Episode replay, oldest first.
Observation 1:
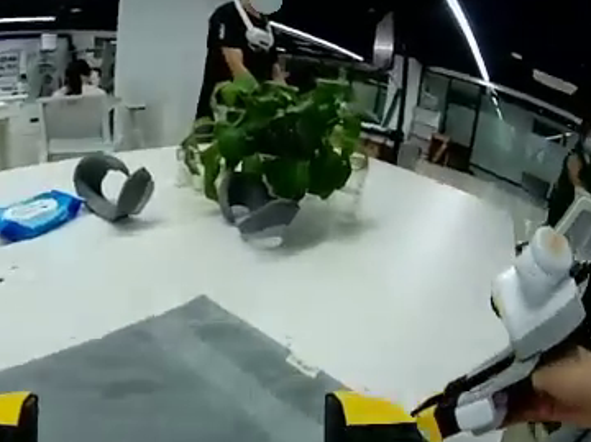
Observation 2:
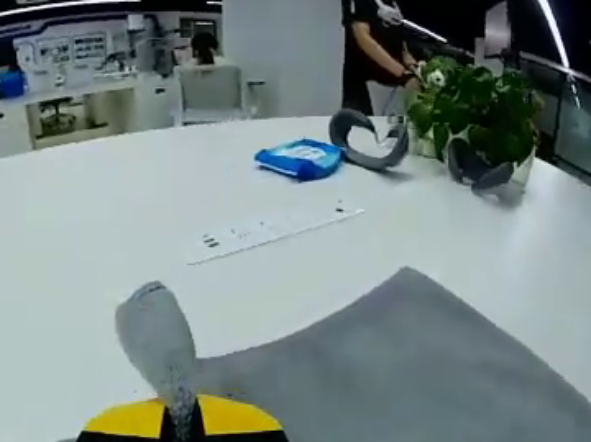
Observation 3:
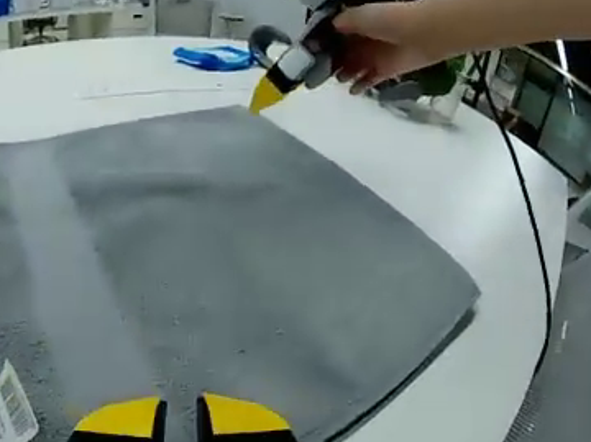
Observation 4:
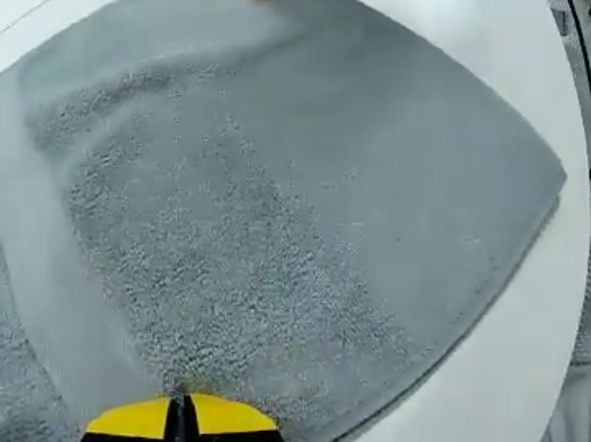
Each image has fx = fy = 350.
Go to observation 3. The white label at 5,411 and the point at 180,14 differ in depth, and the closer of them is the white label at 5,411.
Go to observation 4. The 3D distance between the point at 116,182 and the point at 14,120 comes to 119 millimeters.
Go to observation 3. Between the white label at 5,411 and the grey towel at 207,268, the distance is 142 millimeters.
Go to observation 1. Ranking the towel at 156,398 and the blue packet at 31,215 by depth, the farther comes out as the blue packet.
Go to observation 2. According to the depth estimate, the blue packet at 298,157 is 594 millimeters from the camera.
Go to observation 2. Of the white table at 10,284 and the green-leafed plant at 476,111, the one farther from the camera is the green-leafed plant.
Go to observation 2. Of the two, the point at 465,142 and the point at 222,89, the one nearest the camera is the point at 465,142.
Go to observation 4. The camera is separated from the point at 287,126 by 171 millimeters.
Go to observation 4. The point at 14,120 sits 168 millimeters from the camera.
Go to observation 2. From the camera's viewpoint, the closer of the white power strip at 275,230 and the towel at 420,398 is the towel.
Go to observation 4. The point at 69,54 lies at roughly 202 millimeters from the camera.
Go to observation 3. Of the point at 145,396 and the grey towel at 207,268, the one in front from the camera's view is the point at 145,396.
